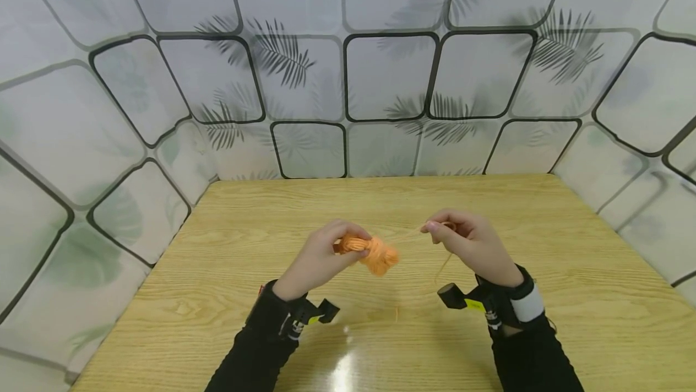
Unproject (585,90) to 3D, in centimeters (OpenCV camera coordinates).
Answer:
(53.3, -26.3, 59.2)

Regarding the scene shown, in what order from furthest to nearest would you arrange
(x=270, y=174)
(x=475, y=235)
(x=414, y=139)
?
(x=270, y=174), (x=414, y=139), (x=475, y=235)

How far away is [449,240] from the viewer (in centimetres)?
29.2

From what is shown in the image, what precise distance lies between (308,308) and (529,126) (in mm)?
701

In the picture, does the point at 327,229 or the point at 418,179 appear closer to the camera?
the point at 327,229

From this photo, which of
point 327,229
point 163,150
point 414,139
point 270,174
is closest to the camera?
point 327,229

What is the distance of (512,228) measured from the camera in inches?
23.61

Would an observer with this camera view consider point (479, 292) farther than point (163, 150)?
No

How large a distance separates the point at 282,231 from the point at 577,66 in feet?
2.453

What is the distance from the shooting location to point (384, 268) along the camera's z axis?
0.378 meters

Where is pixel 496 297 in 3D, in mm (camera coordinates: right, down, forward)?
(168, 127, 298)

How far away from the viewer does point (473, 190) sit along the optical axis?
71.0 centimetres

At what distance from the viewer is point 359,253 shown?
350mm

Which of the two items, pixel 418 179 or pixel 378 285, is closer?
pixel 378 285

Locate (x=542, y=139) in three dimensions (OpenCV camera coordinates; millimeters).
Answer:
(504, -162, 686)

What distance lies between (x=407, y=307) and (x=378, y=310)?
0.168ft

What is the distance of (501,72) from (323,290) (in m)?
0.623

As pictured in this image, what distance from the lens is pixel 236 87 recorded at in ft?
1.916

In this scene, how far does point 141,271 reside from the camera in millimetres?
515

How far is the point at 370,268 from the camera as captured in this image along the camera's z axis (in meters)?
0.373

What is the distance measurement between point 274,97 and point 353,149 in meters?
0.236

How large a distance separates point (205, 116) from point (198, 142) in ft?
0.354

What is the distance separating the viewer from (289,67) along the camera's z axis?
57.0cm
